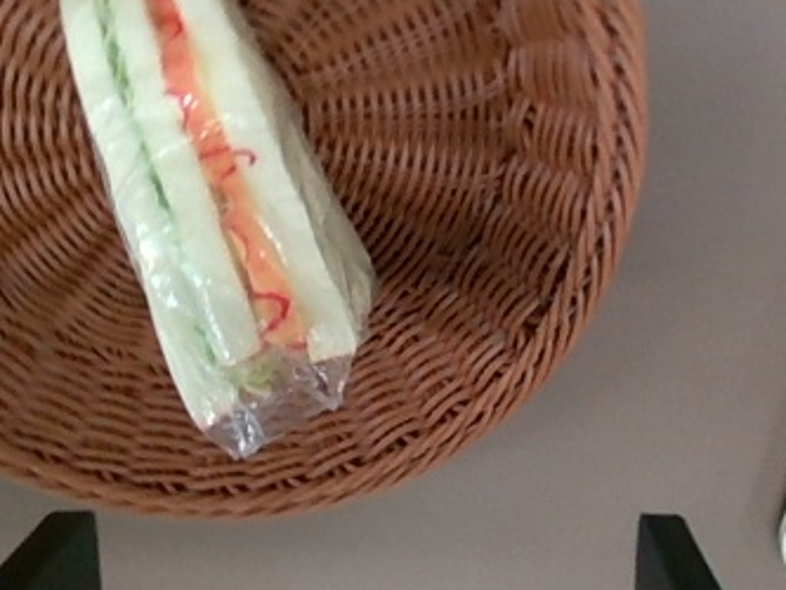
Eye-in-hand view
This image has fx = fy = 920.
[request] Should a rope on the sandwich located at 211,173 be pulled leftwards to centre it in the frame?
(A) yes (B) no
[reply] B
[request] To centre the sandwich located at 211,173 in a zoomed-in view, which direction should the image itself be dragged, left or right?
(A) right (B) left
[reply] A
